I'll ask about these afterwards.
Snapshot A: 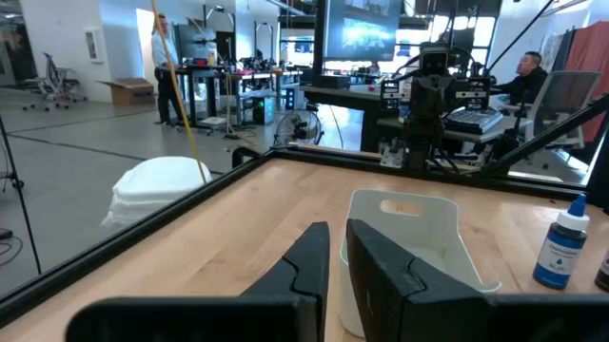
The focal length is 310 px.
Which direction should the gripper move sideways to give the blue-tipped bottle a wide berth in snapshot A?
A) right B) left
B) left
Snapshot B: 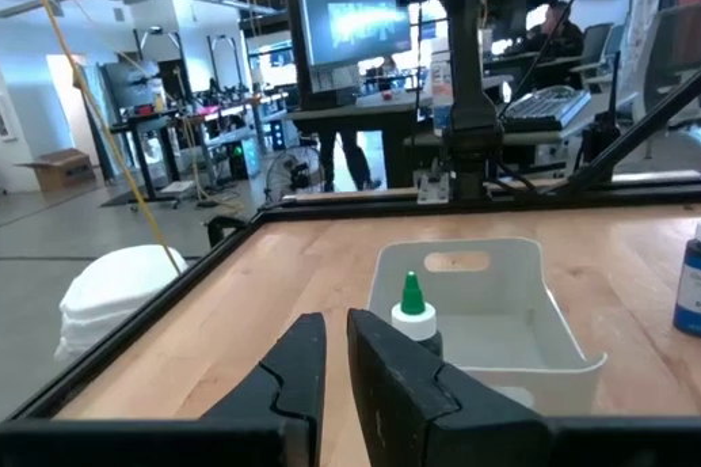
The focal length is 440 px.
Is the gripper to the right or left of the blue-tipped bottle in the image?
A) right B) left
B) left
